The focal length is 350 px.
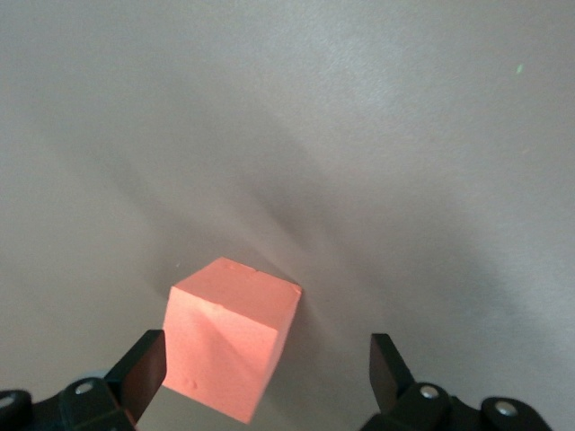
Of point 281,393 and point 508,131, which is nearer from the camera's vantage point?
point 508,131

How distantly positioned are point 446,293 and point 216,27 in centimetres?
21.3

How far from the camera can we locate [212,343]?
18.0 centimetres

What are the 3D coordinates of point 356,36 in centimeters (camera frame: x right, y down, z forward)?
(3.7, -10.3, 19.4)

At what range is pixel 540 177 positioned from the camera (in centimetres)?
18.7

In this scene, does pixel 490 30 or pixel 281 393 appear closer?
pixel 490 30

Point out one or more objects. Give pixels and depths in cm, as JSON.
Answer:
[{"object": "salmon-red block", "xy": [229, 345], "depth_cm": 17.8}]

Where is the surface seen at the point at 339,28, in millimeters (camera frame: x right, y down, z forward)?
(28, -108, 196)

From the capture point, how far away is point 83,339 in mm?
278

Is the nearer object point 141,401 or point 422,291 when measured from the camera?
point 141,401

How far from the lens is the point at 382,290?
217 millimetres

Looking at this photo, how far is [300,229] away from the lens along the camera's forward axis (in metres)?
0.221

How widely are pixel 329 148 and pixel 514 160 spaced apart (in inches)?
3.99

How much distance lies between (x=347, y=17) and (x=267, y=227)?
132 mm

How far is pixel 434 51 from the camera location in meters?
0.187

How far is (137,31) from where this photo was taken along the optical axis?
22.2 centimetres

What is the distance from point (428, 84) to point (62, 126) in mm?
246

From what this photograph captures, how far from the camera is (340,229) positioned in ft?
0.708
